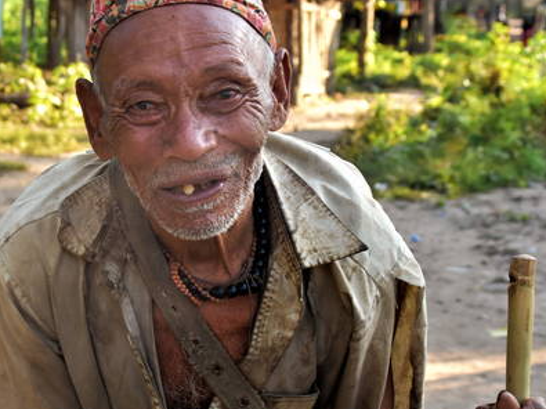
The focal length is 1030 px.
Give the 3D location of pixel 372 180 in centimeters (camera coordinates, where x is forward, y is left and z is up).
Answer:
(1005, -96, 23)

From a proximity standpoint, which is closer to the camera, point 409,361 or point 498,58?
point 409,361

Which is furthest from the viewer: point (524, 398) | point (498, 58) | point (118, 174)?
point (498, 58)

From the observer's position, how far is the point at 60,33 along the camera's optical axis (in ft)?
55.5

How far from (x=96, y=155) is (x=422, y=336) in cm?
79

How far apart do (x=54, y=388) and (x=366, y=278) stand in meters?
0.65

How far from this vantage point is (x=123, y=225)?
81.4 inches

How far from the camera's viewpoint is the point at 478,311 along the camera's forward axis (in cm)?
620

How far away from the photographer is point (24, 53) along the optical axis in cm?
1801

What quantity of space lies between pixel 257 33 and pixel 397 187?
7.67 metres

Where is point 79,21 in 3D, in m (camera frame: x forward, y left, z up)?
(16.27, 3.08, 2.92)

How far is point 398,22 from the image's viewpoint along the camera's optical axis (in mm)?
32631

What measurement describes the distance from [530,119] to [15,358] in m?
10.1

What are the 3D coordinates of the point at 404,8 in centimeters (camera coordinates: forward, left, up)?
(3138, -395, 590)

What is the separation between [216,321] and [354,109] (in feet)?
48.1

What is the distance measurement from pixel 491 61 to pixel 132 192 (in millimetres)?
11003

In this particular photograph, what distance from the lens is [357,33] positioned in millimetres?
25907

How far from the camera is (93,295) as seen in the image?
1.99 metres

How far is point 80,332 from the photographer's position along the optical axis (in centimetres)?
196

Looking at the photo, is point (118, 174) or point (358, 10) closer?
point (118, 174)

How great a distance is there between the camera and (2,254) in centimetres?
197

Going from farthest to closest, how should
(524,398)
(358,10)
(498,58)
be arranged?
(358,10) > (498,58) > (524,398)

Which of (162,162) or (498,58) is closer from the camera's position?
(162,162)
